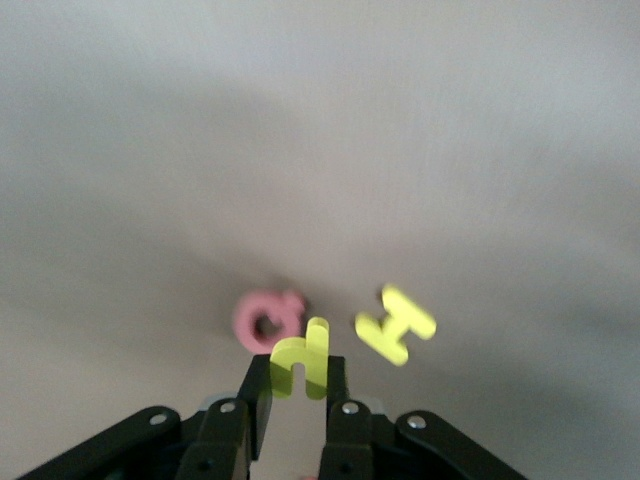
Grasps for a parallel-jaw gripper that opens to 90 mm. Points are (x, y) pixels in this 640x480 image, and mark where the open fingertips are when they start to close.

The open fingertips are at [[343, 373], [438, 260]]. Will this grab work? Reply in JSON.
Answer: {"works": true}

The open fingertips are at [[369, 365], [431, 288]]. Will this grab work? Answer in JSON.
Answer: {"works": true}

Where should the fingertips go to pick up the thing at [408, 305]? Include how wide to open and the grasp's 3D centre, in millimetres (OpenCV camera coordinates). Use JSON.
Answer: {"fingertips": [[348, 359], [445, 287]], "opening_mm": 63, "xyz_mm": [37, 41, 199]}

